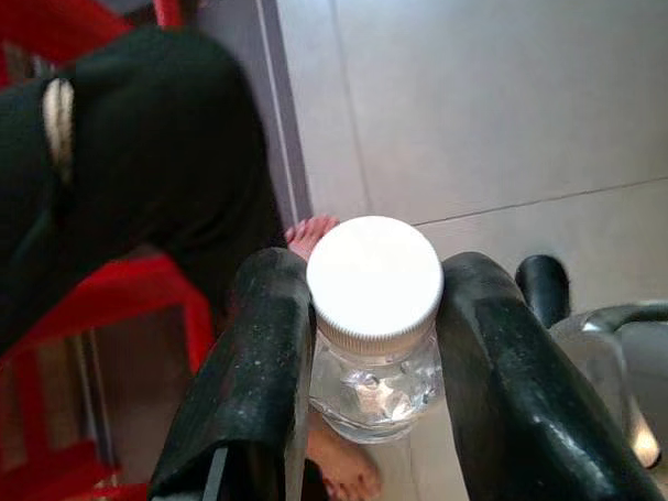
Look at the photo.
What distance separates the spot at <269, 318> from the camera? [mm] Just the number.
69

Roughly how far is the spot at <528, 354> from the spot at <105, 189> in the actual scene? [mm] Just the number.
227

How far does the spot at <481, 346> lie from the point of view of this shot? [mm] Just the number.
66

